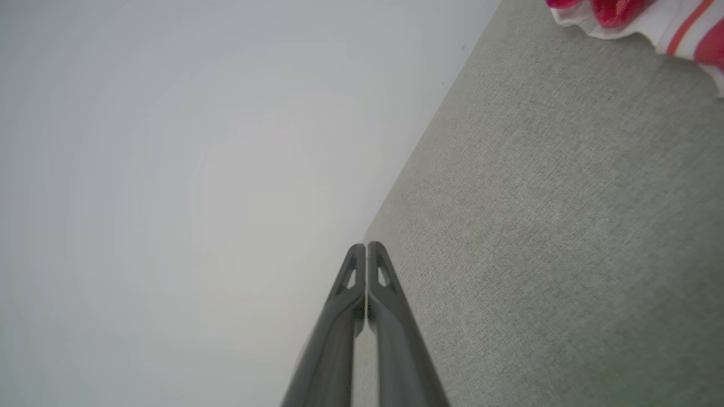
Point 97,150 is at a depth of 43.8 cm.
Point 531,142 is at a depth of 19.0 cm.
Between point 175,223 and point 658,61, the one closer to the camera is point 658,61.
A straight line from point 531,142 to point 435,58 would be 38.9 cm long.
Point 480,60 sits 31.0 cm from the camera.
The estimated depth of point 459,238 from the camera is 22.3 cm.
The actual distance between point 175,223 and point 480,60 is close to 55.5 cm.
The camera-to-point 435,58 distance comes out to 50.8 cm.
